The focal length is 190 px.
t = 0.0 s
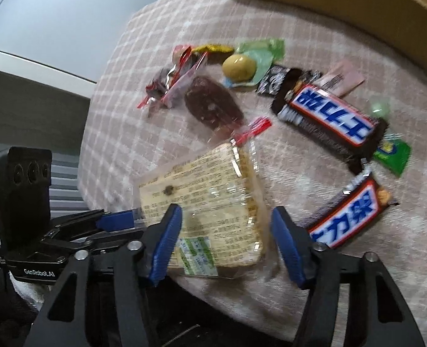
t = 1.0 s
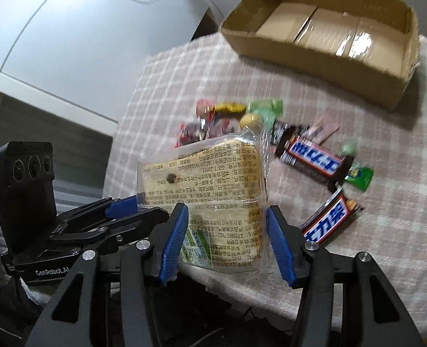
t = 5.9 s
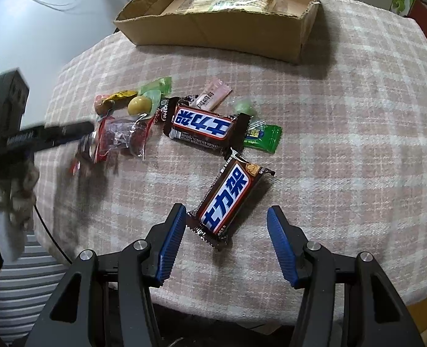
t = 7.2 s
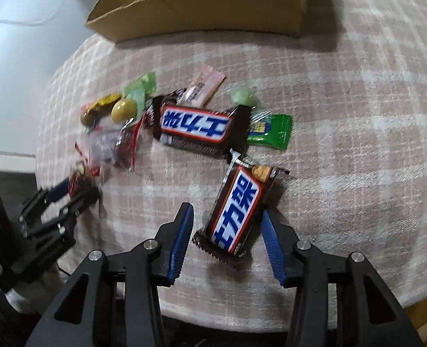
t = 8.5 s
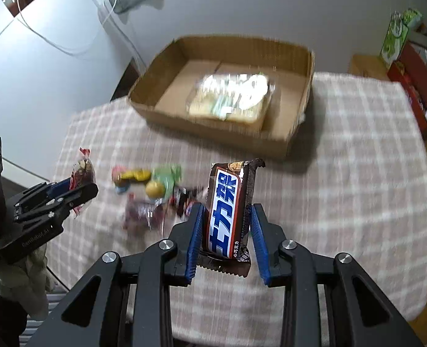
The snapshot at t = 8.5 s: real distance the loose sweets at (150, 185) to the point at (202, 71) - 22 cm.
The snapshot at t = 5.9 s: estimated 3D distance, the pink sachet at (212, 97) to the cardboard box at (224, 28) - 7 cm.
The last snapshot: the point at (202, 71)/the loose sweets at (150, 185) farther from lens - The point at (202, 71).
